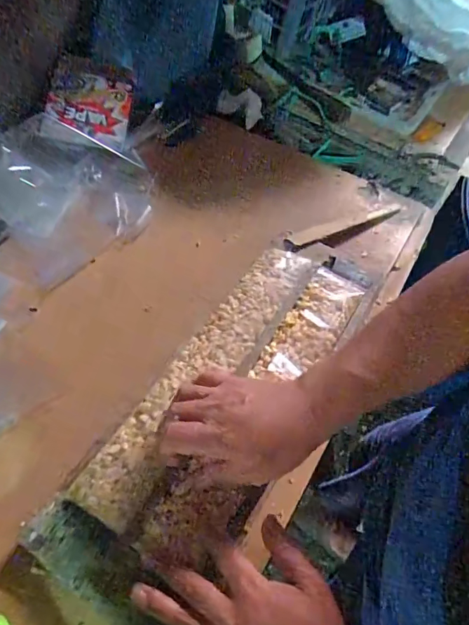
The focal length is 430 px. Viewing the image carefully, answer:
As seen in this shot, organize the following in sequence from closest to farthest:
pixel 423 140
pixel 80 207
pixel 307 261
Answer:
pixel 307 261 < pixel 80 207 < pixel 423 140

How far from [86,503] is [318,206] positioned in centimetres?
53.1

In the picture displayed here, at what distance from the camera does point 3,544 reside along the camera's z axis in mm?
424

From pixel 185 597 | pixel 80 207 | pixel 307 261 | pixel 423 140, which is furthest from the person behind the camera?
pixel 423 140

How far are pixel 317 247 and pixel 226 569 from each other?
16.29 inches

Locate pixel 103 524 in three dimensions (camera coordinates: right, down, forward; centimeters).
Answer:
(-11.7, 18.9, 38.7)

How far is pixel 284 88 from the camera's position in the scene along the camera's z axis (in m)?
0.80

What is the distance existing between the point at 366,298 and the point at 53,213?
482 mm

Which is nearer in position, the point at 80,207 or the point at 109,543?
the point at 109,543

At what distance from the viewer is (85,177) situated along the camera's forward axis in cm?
68.4

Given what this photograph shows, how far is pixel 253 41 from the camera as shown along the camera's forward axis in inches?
31.86

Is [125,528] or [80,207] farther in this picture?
[80,207]

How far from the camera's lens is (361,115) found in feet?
2.59

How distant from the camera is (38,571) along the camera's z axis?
41.3cm

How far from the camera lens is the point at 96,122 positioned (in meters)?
0.70

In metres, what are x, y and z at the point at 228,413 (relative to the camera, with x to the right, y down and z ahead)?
(-0.005, 0.085, 0.364)

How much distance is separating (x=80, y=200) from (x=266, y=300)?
0.36 meters

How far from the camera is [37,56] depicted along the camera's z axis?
25.61 inches

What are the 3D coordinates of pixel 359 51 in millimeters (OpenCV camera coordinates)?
(257, -537, 859)

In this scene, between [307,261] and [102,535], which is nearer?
[102,535]

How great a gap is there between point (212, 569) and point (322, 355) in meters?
0.24

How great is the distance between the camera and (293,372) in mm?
463

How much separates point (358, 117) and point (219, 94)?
0.883ft
